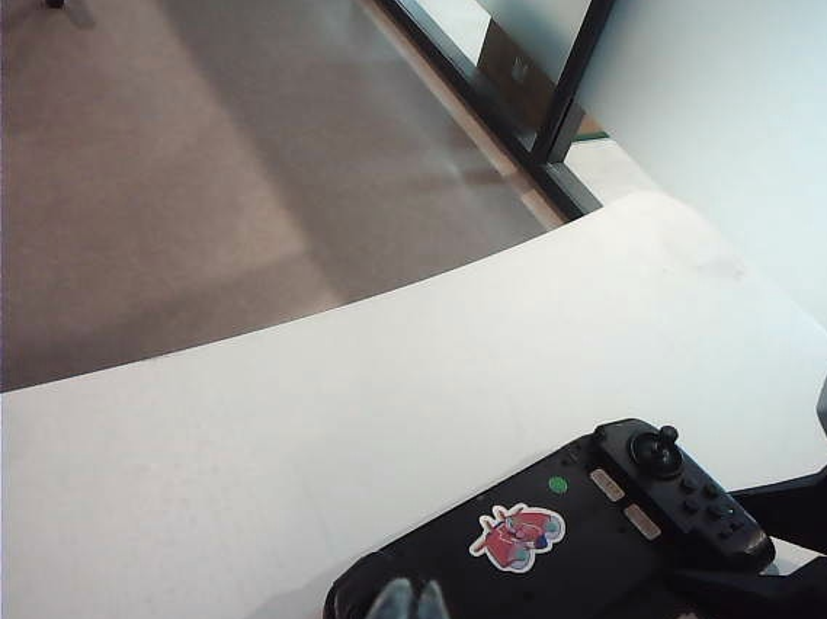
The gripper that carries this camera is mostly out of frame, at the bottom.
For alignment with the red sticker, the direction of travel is right.
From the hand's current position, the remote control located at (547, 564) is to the right.
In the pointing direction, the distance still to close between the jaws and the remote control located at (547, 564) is 16 centimetres.
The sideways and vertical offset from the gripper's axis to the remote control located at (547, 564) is 4 centimetres to the right and 16 centimetres down.
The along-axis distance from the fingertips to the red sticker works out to 17 centimetres.
